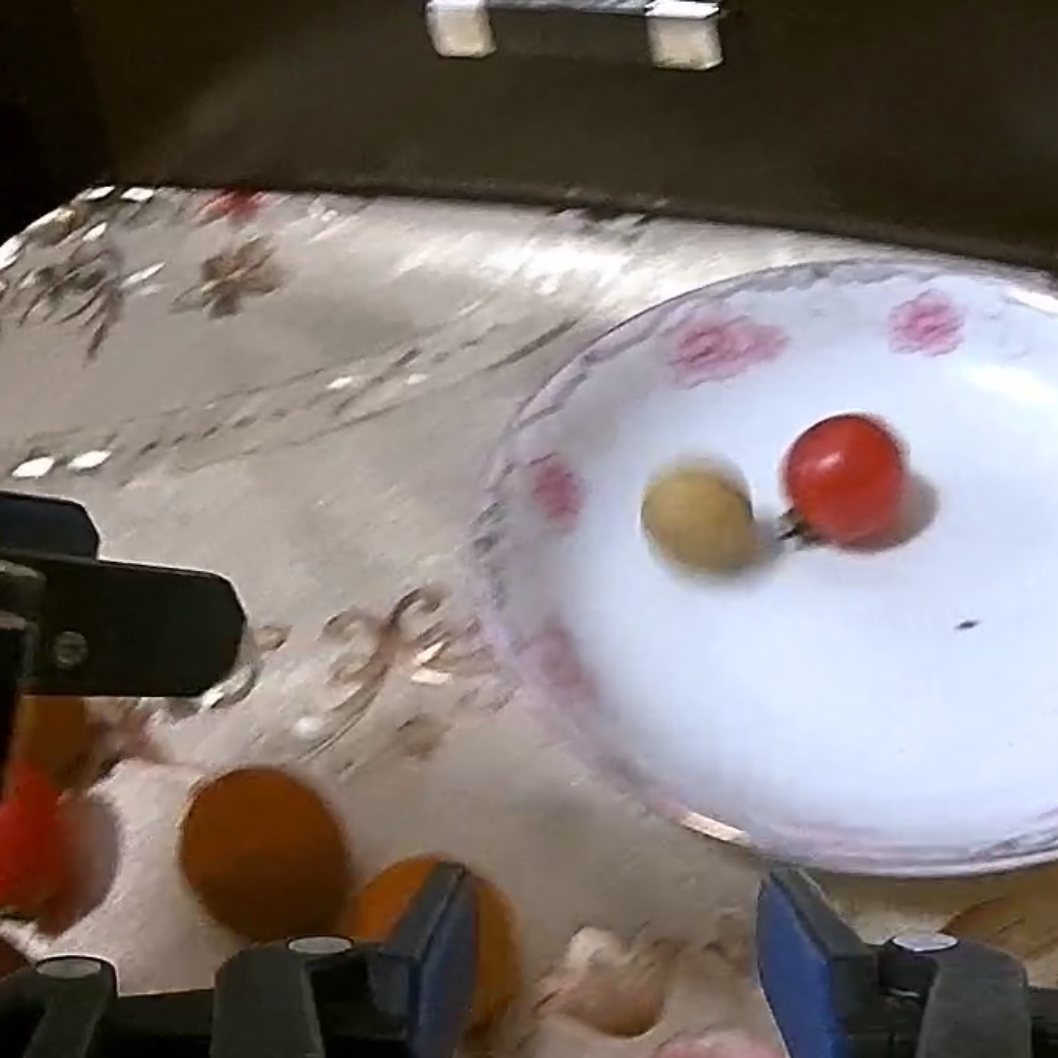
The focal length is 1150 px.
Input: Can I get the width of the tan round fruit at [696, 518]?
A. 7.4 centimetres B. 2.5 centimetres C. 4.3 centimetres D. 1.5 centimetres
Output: B. 2.5 centimetres
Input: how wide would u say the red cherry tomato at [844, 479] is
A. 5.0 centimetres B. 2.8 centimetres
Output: B. 2.8 centimetres
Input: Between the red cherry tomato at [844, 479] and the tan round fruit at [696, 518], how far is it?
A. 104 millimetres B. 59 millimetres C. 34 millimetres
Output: C. 34 millimetres
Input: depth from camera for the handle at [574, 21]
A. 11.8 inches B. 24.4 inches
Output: A. 11.8 inches
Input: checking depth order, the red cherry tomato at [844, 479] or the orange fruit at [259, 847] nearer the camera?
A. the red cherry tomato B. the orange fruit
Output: B. the orange fruit
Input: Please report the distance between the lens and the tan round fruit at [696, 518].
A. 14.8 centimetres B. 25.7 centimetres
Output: B. 25.7 centimetres
